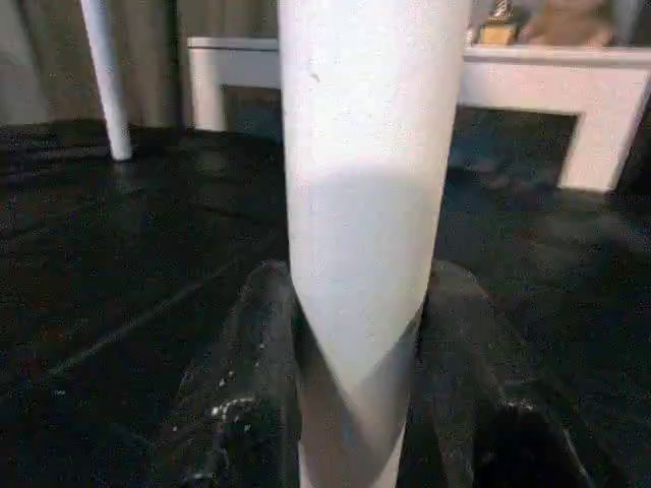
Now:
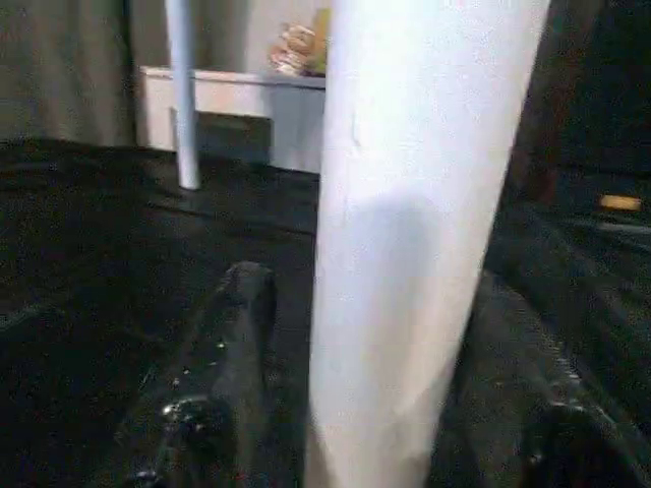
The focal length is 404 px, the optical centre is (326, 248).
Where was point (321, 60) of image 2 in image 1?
hidden
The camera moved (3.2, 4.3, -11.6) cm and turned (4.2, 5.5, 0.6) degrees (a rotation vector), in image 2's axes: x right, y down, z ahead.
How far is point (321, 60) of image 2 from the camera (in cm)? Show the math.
Match in image 1: hidden, so can't triangulate
Depth by eye: about 101.5 cm
